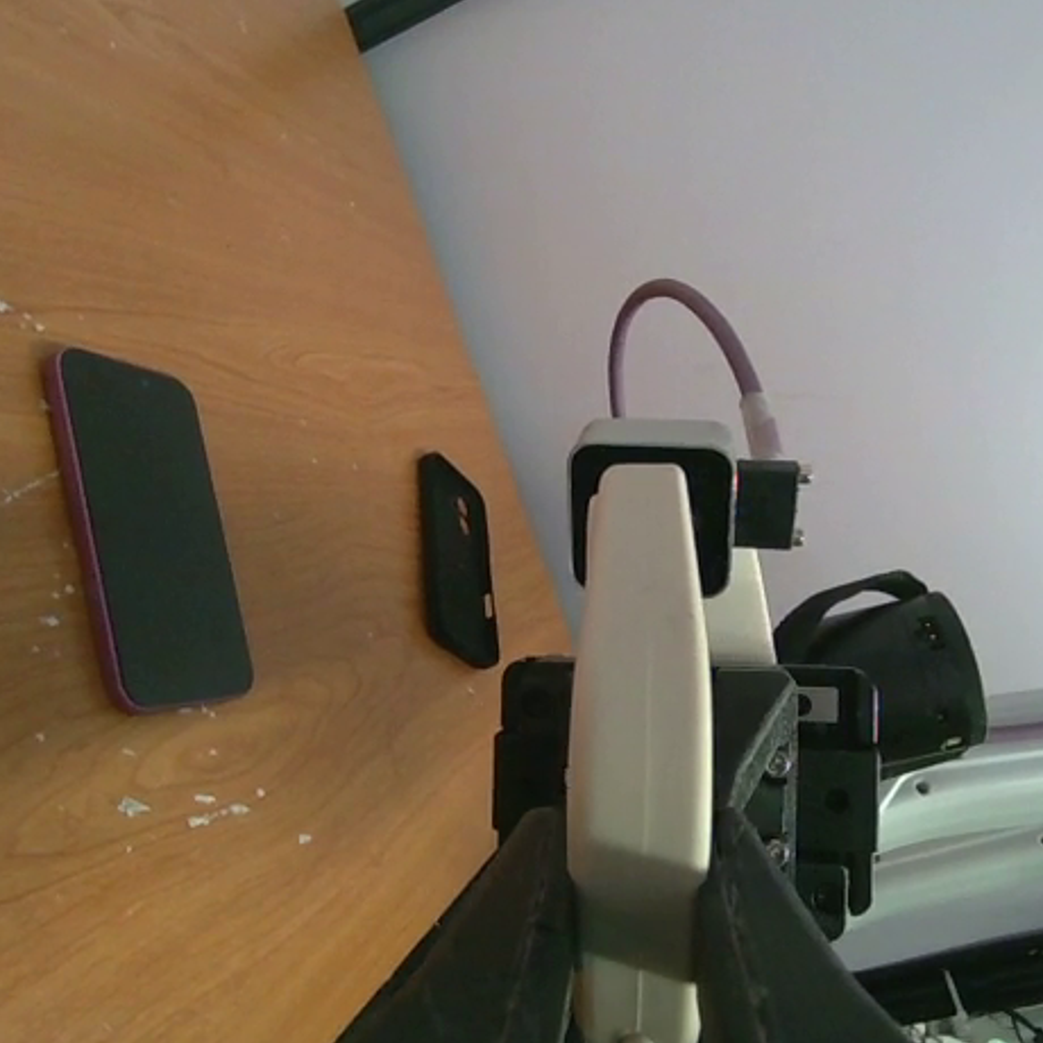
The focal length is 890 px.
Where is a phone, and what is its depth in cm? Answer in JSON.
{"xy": [168, 631], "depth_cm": 34.5}
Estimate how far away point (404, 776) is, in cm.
48.1
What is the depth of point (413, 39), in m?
0.845
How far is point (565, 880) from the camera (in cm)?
7.6
